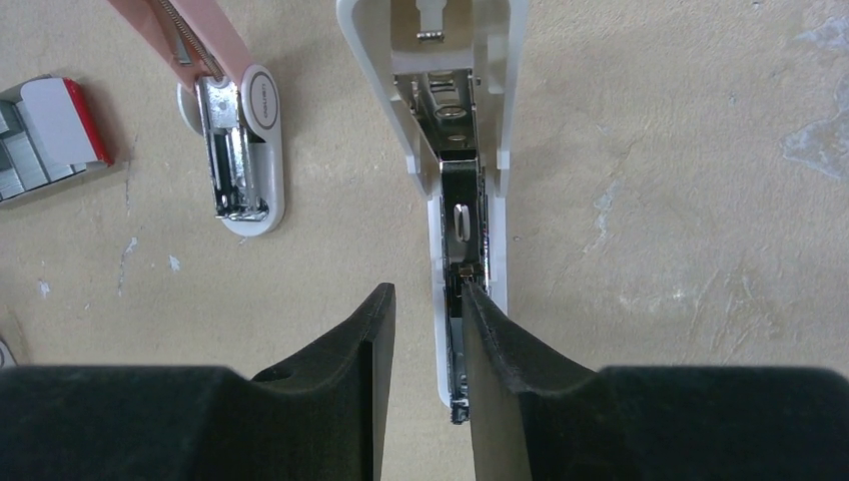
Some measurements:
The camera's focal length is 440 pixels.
(1) Estimate the straight-line distance from the gripper tips to the open white stapler at x=463, y=214. (Unit: centimetres) Answer in JSON.
Solution: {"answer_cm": 3.1}
(2) How far the fingers are from the tray at x=39, y=135? (Unit: centimetres) Answer in JSON.
Solution: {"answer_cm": 17.3}
